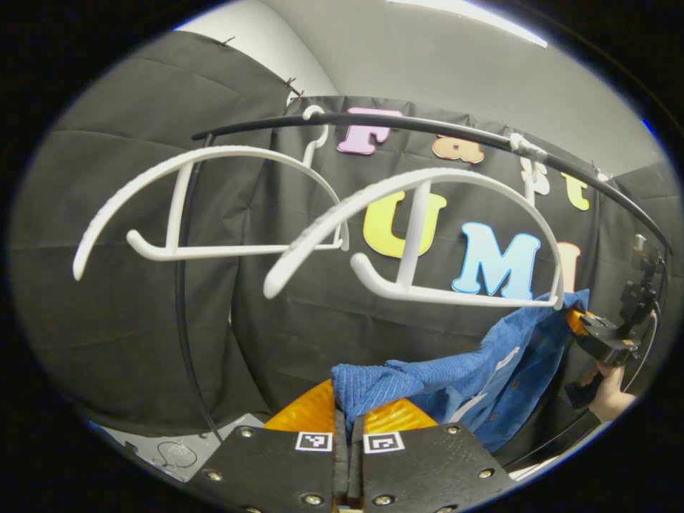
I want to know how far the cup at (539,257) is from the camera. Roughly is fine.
Can't see any cup
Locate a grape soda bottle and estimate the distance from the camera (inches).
Not in this picture
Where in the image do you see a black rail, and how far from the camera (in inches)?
(435,129), 8 inches
